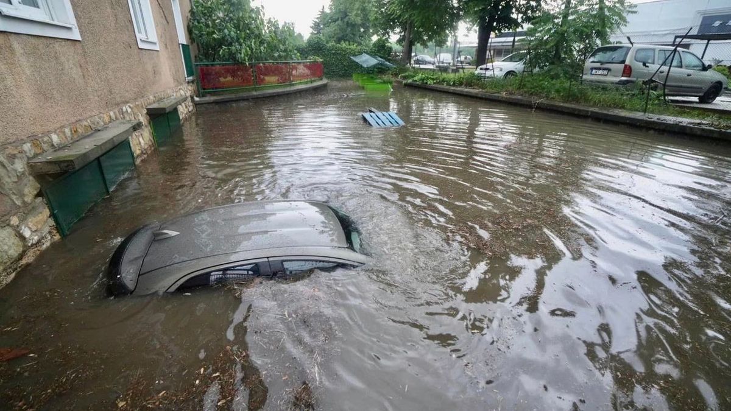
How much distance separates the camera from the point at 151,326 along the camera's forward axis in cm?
245

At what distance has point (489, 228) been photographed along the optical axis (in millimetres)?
4012

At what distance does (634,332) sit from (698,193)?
3.93 meters

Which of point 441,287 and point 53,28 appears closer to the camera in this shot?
point 441,287

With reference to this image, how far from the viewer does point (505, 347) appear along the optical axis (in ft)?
7.82

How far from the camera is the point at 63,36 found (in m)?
4.18

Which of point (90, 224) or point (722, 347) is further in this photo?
point (90, 224)

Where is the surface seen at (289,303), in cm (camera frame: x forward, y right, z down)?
(265, -60, 77)

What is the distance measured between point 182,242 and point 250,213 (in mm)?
593

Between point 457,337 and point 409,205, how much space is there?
234 centimetres

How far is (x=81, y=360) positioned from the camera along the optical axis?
2.23m

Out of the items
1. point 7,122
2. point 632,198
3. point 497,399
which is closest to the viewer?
point 497,399

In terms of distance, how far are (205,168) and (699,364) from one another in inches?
261

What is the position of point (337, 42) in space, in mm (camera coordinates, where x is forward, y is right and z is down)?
(41906, -3529, -20342)

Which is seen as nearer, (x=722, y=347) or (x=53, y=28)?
(x=722, y=347)

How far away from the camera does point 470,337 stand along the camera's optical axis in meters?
2.48

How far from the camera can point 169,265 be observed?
2.39 m

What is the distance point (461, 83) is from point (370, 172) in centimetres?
1375

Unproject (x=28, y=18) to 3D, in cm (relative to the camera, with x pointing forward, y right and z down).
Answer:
(353, -353, -196)

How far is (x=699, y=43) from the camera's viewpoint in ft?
66.1

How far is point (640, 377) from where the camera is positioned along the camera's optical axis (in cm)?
220

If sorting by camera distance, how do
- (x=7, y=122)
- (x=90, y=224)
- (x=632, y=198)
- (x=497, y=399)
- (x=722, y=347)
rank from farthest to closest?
(x=632, y=198), (x=90, y=224), (x=7, y=122), (x=722, y=347), (x=497, y=399)

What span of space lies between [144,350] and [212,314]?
1.54ft
